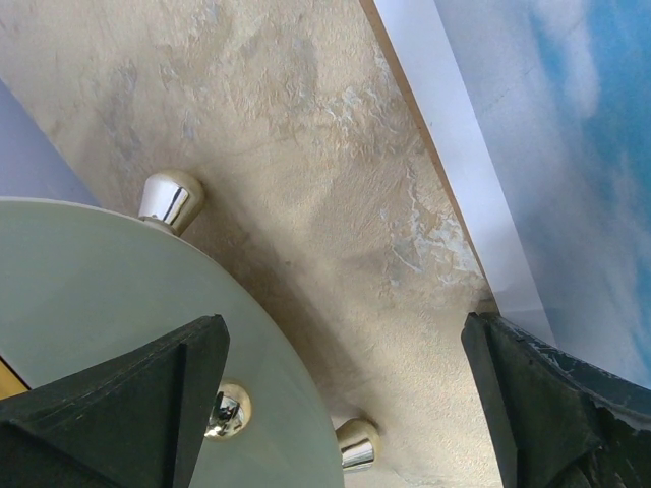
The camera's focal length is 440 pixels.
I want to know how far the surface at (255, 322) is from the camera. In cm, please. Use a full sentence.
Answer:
The estimated depth of the surface at (255, 322) from the camera is 19 centimetres.
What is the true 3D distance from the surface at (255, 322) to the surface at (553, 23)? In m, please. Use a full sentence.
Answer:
As the crow flies, the surface at (255, 322) to the surface at (553, 23) is 0.15 metres.
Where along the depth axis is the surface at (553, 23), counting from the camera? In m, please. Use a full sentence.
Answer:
The surface at (553, 23) is at a depth of 0.09 metres.
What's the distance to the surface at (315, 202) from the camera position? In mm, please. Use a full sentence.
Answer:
The camera sees the surface at (315, 202) at a depth of 166 millimetres.
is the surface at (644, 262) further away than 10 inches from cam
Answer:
no
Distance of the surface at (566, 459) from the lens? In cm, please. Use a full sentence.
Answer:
In camera coordinates, the surface at (566, 459) has a depth of 8 centimetres.
